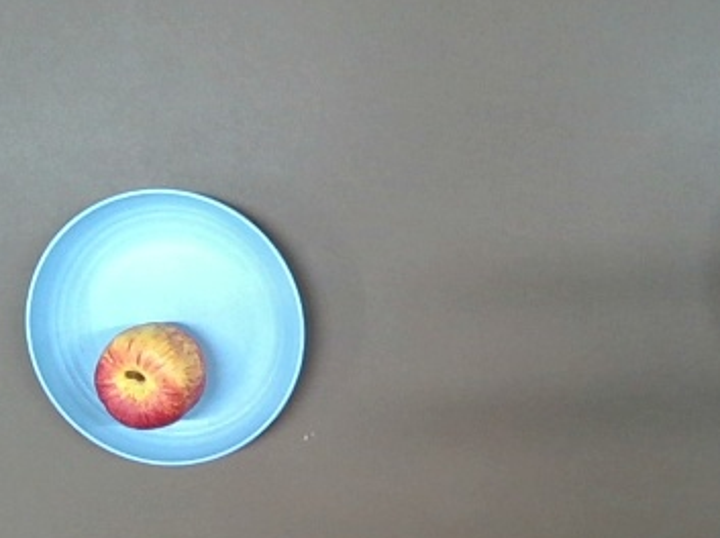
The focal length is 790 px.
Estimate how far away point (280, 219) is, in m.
0.571
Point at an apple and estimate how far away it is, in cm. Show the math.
Position in the image: (151, 365)
Opposite edges: (100, 400), (201, 350)
Size in pixels = sqrt((201 - 100)^2 + (400 - 350)^2) = 113 px
Actual size: about 7.6 cm
Depth = focal length * actual size / size in pixels = 790 * 7.6 / 113 = 53.1 cm
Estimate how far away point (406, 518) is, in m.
0.618
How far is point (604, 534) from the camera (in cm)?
61.9
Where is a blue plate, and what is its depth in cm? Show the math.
Position in the image: (143, 257)
Opposite edges: (27, 327), (302, 327)
Size in pixels = 302 - 27 = 275 px
Actual size: about 19.8 cm
Depth = focal length * actual size / size in pixels = 790 * 19.8 / 275 = 56.9 cm
